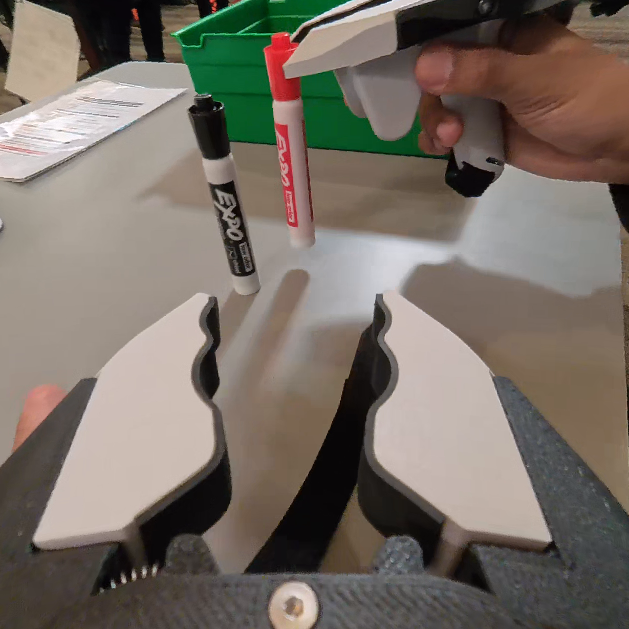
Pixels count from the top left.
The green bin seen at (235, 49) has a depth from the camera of 383 millimetres.
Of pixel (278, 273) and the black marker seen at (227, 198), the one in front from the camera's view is the black marker seen at (227, 198).
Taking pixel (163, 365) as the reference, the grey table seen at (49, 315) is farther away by 182 millimetres.
